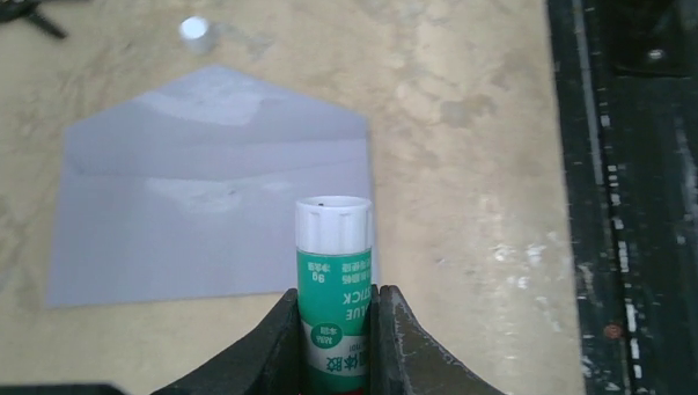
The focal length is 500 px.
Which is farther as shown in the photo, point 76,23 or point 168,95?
point 76,23

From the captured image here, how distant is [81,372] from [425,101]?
1.007ft

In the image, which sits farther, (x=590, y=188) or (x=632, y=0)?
(x=632, y=0)

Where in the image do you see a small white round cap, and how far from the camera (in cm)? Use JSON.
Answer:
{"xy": [192, 30], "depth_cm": 38.9}

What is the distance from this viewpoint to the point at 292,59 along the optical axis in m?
0.408

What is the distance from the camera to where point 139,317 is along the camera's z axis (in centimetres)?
32.7

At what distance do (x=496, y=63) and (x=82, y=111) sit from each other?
1.077 feet

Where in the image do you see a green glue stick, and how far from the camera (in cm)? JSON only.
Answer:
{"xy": [335, 316], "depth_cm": 12.1}

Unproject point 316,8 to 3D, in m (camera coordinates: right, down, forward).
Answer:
(-0.027, -0.160, 0.429)

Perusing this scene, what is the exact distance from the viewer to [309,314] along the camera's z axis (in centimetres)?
12.4

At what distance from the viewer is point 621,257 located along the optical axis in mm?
354

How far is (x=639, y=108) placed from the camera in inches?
15.73

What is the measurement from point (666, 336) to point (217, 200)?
0.329 meters

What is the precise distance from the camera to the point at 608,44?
0.424 m

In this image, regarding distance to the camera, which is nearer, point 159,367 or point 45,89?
point 159,367

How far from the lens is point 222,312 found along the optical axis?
33.0 centimetres

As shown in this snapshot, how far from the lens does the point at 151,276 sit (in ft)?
1.101

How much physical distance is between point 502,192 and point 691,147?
16.4 cm

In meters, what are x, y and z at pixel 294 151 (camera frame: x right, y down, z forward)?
(-0.039, -0.034, 0.372)
